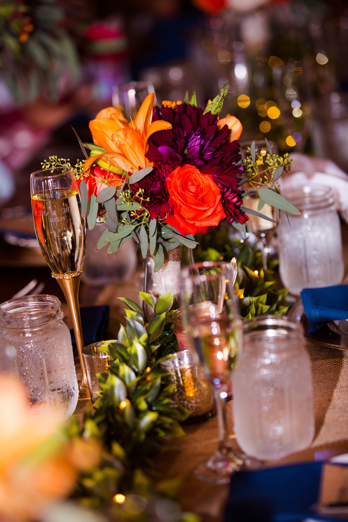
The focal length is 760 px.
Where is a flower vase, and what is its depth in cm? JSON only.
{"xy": [166, 274], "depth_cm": 86.9}
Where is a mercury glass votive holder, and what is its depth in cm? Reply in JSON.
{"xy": [190, 385], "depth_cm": 74.8}
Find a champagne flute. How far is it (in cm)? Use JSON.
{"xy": [61, 240], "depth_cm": 80.0}
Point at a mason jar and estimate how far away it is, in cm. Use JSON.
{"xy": [273, 389], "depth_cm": 68.0}
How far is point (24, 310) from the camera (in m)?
0.787
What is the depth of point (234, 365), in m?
0.673
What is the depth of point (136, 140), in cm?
79.2
